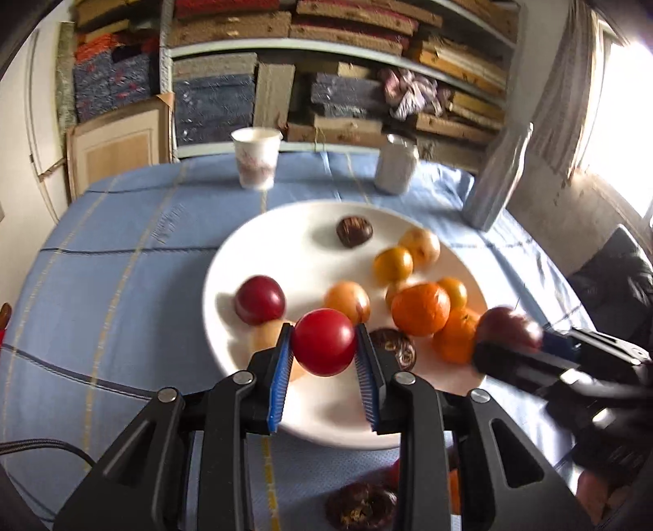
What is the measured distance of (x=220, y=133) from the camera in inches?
39.75

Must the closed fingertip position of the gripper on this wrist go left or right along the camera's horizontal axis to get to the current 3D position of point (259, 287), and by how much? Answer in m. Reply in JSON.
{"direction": "left", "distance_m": 0.045}

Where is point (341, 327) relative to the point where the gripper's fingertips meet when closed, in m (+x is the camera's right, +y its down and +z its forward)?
(0.008, -0.009, -0.023)

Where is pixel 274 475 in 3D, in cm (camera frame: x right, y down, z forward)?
(-3.2, 13.5, 12.2)

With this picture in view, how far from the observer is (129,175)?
1.187ft

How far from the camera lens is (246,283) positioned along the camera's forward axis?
176 millimetres

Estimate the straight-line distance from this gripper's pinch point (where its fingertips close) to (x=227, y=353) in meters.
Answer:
0.069

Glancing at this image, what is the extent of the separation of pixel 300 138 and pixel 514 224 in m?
1.022

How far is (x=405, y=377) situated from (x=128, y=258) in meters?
0.302

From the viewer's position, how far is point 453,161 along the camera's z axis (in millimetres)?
1223

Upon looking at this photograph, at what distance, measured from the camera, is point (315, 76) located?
0.900 metres

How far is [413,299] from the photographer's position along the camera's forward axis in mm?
172

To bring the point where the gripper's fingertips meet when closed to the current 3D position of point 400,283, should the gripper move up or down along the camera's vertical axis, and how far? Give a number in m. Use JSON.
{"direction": "up", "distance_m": 0.022}

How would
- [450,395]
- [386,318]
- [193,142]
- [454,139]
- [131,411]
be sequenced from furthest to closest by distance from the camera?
1. [454,139]
2. [193,142]
3. [386,318]
4. [131,411]
5. [450,395]

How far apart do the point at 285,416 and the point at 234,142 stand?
1.095 feet

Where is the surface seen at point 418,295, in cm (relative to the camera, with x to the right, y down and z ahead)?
(6.9, 1.9, 17.2)

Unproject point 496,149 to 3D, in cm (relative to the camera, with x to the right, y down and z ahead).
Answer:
(27.2, -18.8, 29.2)

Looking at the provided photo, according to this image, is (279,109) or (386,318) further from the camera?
(279,109)

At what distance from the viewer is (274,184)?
0.378 meters

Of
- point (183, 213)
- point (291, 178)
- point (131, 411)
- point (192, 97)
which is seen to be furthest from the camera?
point (192, 97)

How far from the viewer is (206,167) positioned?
39.0 centimetres

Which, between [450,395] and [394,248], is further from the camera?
[394,248]

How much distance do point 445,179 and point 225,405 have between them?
0.573 m

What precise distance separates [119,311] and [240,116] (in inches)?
43.77

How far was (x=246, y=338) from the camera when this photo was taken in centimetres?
17.7

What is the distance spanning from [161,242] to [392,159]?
0.351 metres

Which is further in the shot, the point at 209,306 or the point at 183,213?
the point at 183,213
